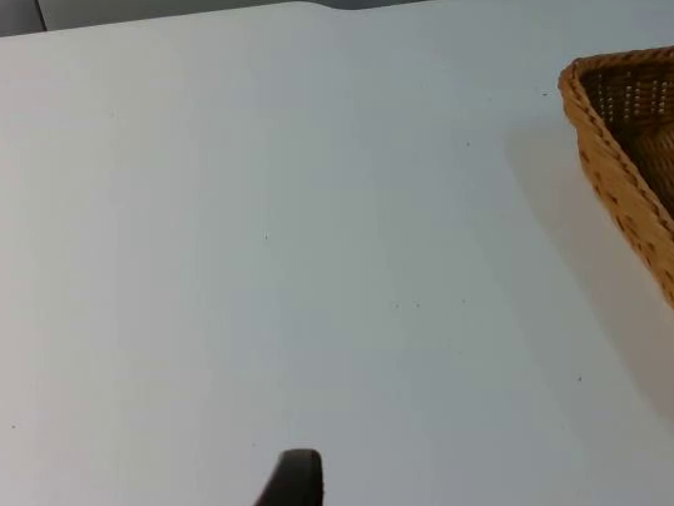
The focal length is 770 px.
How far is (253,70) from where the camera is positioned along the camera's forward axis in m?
0.687

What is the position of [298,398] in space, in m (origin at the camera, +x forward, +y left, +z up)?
(0.458, 0.023, -0.088)

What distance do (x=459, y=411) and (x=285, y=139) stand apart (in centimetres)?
27.6

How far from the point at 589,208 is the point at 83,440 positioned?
382mm

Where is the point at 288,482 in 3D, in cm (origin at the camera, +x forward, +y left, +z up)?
(9.9, 0.6, -3.0)

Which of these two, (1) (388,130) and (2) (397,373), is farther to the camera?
(1) (388,130)

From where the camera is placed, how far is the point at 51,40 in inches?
28.20

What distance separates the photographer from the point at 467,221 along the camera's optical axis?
56.1 cm

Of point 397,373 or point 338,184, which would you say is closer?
point 397,373

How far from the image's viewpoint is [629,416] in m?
0.452

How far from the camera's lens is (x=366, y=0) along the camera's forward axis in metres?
0.812

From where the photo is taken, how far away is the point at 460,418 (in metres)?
0.450

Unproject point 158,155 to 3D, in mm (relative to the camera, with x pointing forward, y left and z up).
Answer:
(608, 140, 76)

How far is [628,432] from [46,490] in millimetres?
329

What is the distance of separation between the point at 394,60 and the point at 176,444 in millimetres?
409

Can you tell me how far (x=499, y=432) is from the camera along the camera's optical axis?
444mm

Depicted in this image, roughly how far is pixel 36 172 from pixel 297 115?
0.687ft

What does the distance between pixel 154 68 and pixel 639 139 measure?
412 mm

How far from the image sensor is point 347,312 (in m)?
0.503

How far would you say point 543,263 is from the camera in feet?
1.748
